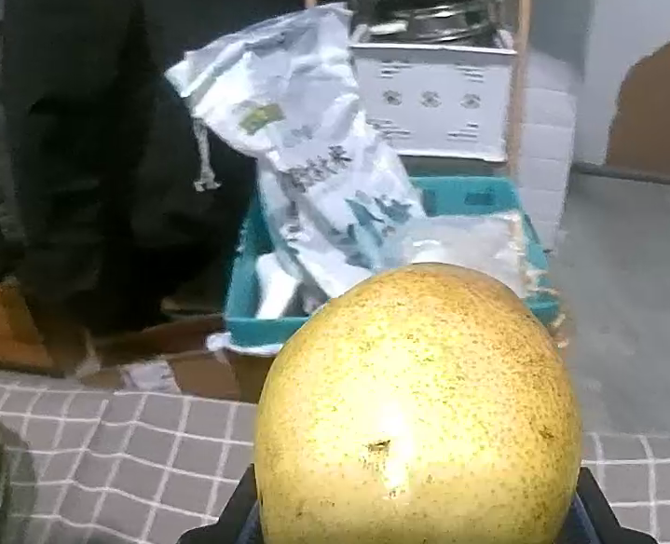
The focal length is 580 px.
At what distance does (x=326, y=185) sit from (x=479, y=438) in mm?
561

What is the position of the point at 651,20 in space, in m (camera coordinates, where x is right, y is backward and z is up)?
(0.834, -1.304, 0.722)

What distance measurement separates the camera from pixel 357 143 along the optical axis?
27.49 inches

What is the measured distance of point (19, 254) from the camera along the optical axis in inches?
29.46

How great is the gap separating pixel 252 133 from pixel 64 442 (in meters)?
0.35

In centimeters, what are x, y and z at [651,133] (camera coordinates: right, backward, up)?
(92.0, -149.4, 43.7)

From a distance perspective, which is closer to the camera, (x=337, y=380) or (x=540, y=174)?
(x=337, y=380)

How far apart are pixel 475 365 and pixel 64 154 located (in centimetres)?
64.7

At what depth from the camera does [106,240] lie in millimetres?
722

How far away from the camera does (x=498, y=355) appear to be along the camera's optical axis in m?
0.09

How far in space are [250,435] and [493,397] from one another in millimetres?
369

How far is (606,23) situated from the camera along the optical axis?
4.416 feet

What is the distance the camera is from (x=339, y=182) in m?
0.66

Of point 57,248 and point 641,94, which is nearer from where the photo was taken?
point 57,248

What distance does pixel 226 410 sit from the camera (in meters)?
0.44

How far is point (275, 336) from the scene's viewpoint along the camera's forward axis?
58.7 centimetres

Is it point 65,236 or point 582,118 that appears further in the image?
point 582,118

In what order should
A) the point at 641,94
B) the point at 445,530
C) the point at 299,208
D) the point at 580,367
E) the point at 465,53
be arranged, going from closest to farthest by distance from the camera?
the point at 445,530
the point at 299,208
the point at 465,53
the point at 580,367
the point at 641,94

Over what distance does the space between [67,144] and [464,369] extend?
0.64 m

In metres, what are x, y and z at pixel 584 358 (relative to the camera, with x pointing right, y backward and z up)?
(0.461, -0.989, -0.155)

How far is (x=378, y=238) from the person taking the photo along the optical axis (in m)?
0.65

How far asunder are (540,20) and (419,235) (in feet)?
2.06

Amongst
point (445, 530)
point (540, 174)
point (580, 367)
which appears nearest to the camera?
point (445, 530)
